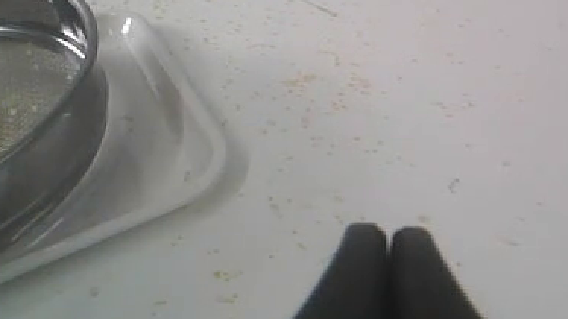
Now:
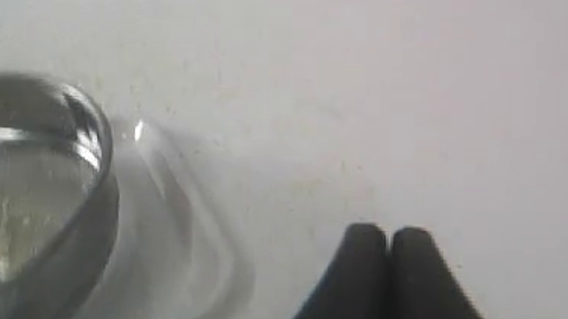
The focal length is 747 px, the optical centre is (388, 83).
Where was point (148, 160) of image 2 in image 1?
[137, 55]
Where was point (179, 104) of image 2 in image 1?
[168, 1]
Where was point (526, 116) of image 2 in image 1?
[522, 12]
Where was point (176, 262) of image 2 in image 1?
[168, 151]
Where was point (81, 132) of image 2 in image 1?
[66, 27]
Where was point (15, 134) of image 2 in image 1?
[0, 28]
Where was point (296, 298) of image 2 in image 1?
[289, 185]
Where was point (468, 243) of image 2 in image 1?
[462, 133]
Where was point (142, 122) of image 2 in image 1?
[129, 19]
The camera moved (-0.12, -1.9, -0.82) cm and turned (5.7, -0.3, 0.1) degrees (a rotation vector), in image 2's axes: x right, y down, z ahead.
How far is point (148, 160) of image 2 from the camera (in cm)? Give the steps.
Same point in image 1: (137, 55)
Lens distortion: small
Corrected for the turn = (137, 55) rotated by (-5.7, 0.3, -0.1) degrees = (141, 130)
Shift in y = 130 - 160 = -30 px
Pixels from centre = 130 - 83 = 47 px
Depth = (focal length * move down - pixels from centre * move ahead) / shift = (747 * (-1.9) - 47 * (-0.82)) / (-30) = (-1419.3 - (-38.54)) / (-30) = -1380.76 / (-30) = 46.0 cm
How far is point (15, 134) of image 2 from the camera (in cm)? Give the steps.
Same point in image 1: (0, 28)
Lens distortion: small
Corrected for the turn = (0, 28) rotated by (-5.7, 0.3, -0.1) degrees = (6, 103)
Shift in y = 103 - 134 = -31 px
Pixels from centre = 103 - 83 = 20 px
Depth = (focal length * move down - pixels from centre * move ahead) / shift = (747 * (-1.9) - 20 * (-0.82)) / (-31) = (-1419.3 - (-16.4)) / (-31) = -1402.9 / (-31) = 45.3 cm
